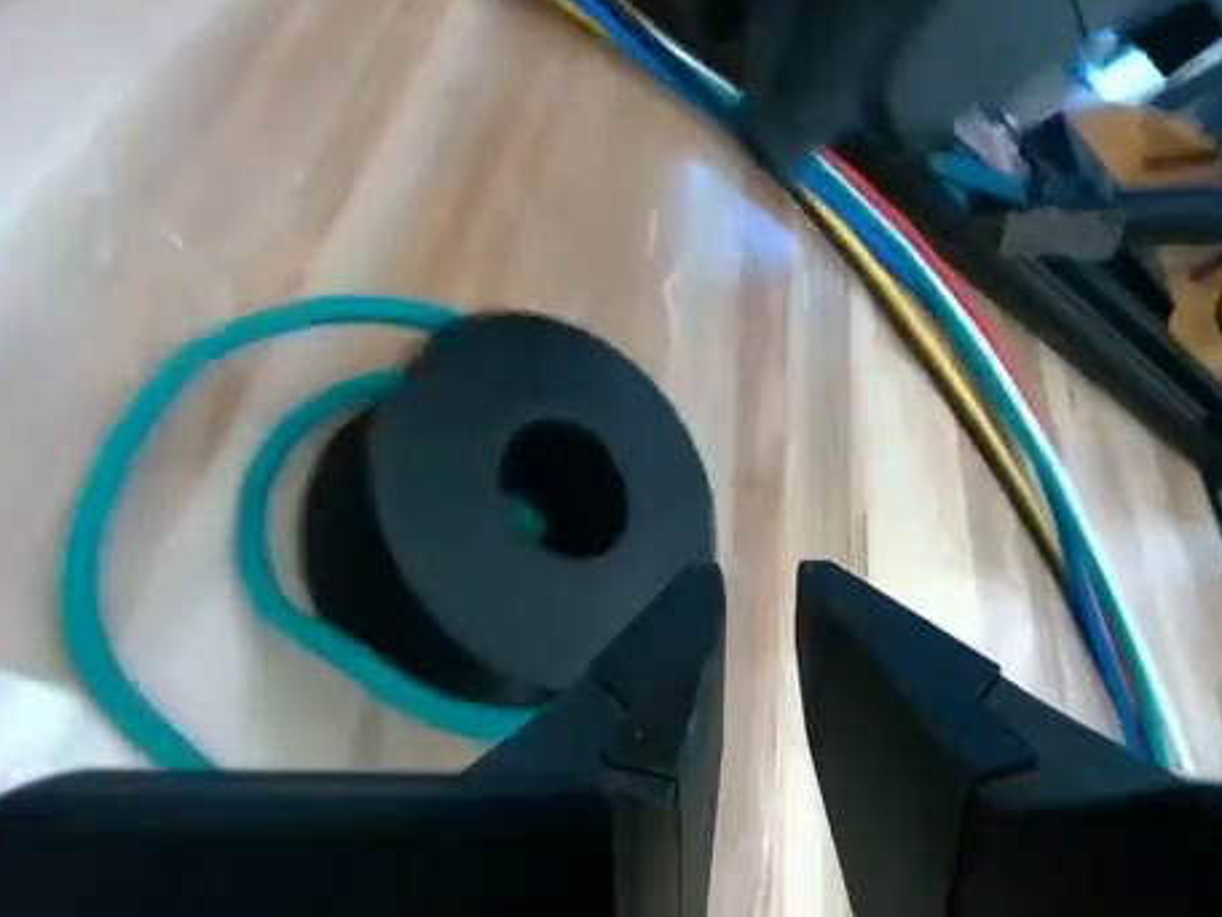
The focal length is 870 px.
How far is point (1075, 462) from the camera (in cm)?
37.3
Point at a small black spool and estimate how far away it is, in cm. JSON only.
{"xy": [507, 505], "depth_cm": 13.6}
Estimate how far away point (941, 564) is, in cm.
27.2
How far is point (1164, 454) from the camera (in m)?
0.453
